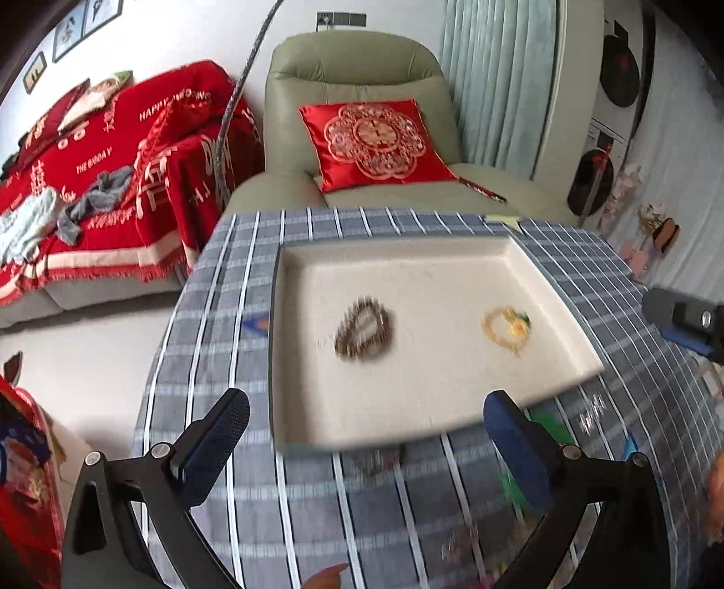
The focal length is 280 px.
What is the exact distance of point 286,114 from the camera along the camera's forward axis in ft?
2.690

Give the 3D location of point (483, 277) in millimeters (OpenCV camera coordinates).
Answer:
(143, -22, 310)

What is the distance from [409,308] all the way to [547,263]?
9.88 inches

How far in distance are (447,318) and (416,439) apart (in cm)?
12.2

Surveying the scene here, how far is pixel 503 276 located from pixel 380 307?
0.169m

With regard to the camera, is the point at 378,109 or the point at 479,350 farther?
the point at 378,109

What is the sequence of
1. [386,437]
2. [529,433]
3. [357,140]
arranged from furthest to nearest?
[357,140]
[386,437]
[529,433]

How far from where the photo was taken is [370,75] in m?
0.838

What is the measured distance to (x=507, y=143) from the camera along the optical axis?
866mm

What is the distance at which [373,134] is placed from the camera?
752 millimetres

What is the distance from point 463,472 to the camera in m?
0.158

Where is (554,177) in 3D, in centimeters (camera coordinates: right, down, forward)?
(80.0, -50.5, 90.4)

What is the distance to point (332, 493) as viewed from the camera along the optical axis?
14.8 centimetres

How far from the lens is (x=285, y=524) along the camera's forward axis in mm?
129

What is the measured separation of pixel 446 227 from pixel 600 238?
40.6 cm

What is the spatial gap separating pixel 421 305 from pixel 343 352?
9.6 cm

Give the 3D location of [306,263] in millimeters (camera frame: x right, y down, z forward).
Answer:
(-61, -34, 305)

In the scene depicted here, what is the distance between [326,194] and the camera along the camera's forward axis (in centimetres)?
73.6

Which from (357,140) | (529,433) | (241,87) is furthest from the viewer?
(357,140)

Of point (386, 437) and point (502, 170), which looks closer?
point (386, 437)

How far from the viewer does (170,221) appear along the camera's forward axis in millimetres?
640

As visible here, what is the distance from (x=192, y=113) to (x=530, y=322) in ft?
3.674

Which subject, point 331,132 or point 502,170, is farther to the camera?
point 502,170
